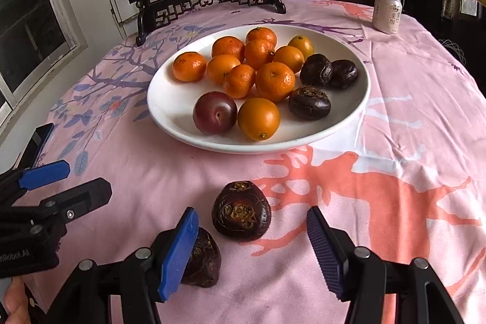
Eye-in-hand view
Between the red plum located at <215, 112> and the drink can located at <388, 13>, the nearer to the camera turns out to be the red plum.
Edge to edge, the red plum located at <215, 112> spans 3.9 cm.
